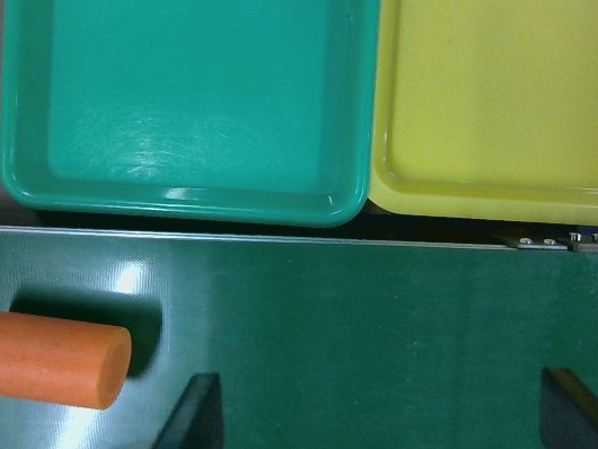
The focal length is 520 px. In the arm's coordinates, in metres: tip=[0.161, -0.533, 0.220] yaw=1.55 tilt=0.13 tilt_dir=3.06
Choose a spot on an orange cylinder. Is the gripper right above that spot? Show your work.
Orange cylinder: pixel (32, 357)
Where the gripper would land: (357, 292)
Offset right in the picture ≈ -0.182 m
Offset up in the picture ≈ -0.026 m
Picture right, in the arm's axes = (cos(yaw), sin(yaw)) = (cos(1.55), sin(1.55)) = (0.021, 1.000)
Picture up, in the arm's axes = (-sin(yaw), cos(yaw)) = (-1.000, 0.021)
Move = offset right × picture right + offset up × picture up = -0.182 × (0.021, 1.000) + (-0.026) × (-1.000, 0.021) = (0.022, -0.183) m
Goal = tip + move = (0.161, -0.533) + (0.022, -0.183) = (0.183, -0.716) m
Length of the move = √(0.022² + (-0.183)²) = 0.184 m
Lined up (within 0.02 m)? 0.184 ≥ 0.02, so no
